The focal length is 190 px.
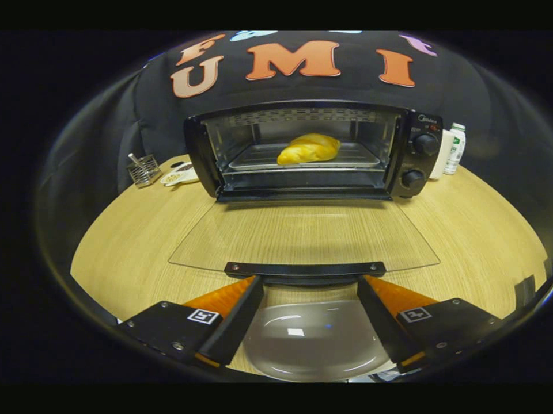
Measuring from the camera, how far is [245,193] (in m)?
0.331

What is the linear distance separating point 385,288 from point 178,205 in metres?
0.423

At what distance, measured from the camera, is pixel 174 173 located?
1.865 feet

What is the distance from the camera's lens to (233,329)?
3.19 inches

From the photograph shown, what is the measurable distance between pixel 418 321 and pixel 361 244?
0.586 feet

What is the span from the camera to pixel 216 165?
308 millimetres

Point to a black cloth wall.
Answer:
[455, 87]

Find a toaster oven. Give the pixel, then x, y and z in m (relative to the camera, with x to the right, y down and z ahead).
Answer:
[312,150], at (0.051, -0.097, 0.267)

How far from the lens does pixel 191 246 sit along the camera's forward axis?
0.273m

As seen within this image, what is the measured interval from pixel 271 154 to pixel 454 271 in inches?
15.45

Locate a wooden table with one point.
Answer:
[127,241]

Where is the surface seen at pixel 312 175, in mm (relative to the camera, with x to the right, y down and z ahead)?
(57, -60, 299)

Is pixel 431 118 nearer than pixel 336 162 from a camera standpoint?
Yes

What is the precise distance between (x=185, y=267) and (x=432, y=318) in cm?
28.5

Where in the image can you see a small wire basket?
(143, 169)

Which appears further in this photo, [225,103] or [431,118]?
[225,103]

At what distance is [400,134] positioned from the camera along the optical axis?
0.652ft

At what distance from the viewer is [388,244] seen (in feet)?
0.699

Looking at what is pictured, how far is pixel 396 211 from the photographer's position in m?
0.264

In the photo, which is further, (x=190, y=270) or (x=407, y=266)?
(x=190, y=270)

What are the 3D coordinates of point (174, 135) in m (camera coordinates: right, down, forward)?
(-0.650, -0.500, 0.950)
